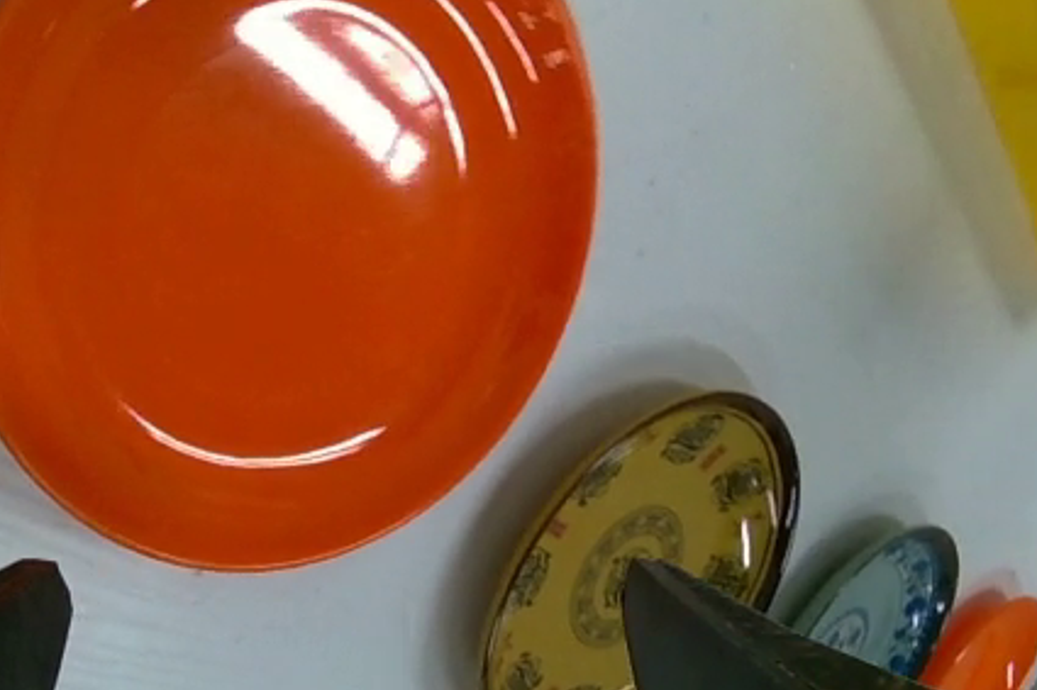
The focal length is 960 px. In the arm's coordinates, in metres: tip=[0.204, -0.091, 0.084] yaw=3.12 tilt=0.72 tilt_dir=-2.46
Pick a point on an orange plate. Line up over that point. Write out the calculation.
Orange plate: pixel (269, 206)
Spot straight below the gripper: (158, 426)
Gap right in the image: about 0.029 m
Gap up in the image: about 0.044 m
Image right, in the arm's axes = (cos(yaw), sin(yaw)) = (cos(3.12), sin(3.12)) = (-1.000, 0.022)
Image up, in the arm's axes = (-sin(yaw), cos(yaw)) = (-0.022, -1.000)
Move = gap right * image right + gap up * image up = 0.029 * (-1.000, 0.022) + 0.044 * (-0.022, -1.000) = (-0.030, -0.043) m
Goal = tip + move = (0.204, -0.091) + (-0.030, -0.043) = (0.174, -0.134) m
Length of the move = sqrt((-0.030)^2 + (-0.043)^2) = 0.052 m
Lined up already (within 0.02 m)? 0.052 >= 0.02, so no
